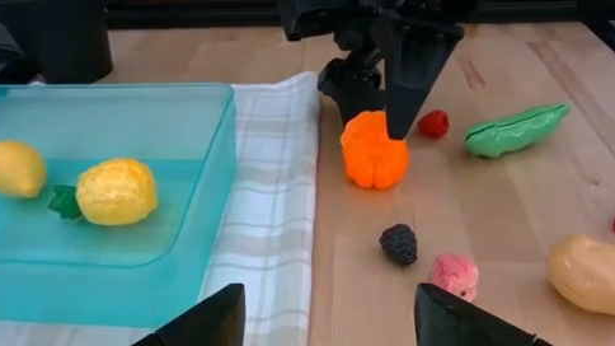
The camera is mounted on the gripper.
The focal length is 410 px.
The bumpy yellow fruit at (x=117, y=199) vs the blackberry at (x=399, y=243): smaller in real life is the blackberry.
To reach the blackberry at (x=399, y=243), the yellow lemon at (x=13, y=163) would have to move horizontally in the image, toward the right.
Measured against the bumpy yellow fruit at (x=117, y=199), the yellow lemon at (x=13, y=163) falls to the left in the image.
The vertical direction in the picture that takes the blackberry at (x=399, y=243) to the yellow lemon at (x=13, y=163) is up.
